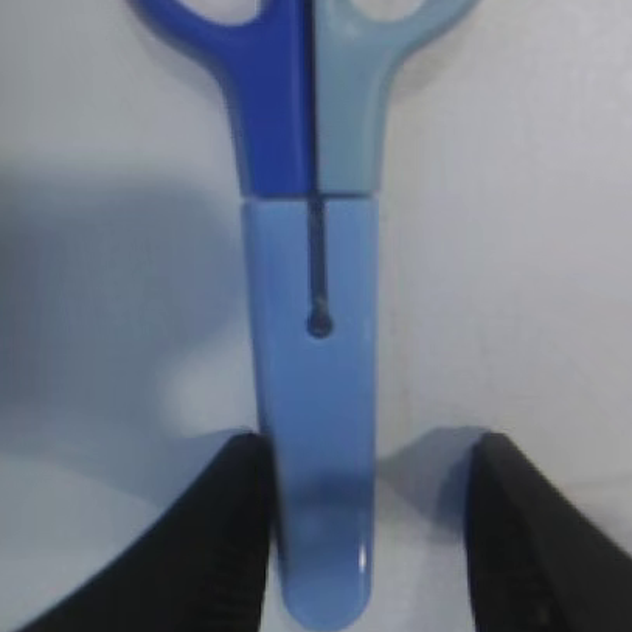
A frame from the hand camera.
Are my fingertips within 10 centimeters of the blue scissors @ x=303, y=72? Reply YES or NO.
YES
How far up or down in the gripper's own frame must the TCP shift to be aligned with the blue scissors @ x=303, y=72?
up: 6.3 centimeters
